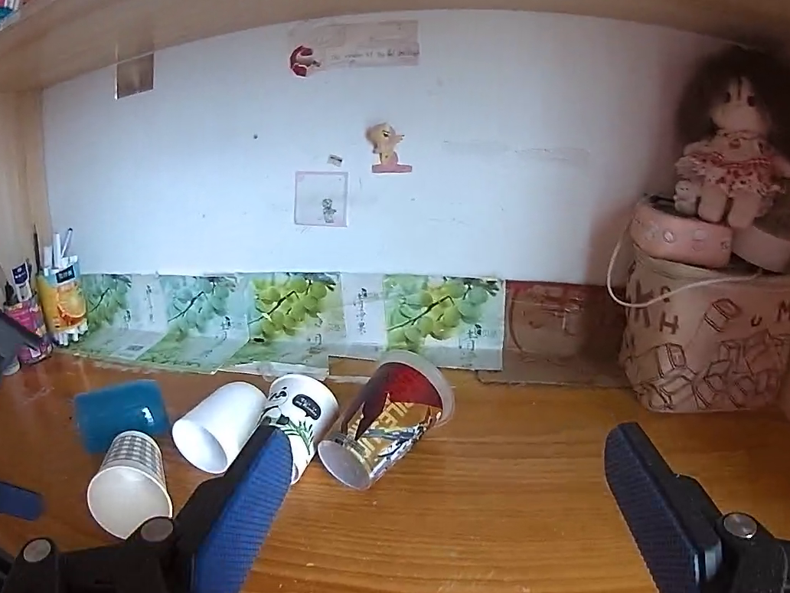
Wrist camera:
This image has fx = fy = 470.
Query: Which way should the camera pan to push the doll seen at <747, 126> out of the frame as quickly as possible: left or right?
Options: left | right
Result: left
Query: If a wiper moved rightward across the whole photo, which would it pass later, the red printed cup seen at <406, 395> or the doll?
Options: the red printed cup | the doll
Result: the doll
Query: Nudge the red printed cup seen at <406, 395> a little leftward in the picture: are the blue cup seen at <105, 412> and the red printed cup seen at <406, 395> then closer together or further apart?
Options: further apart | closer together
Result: closer together
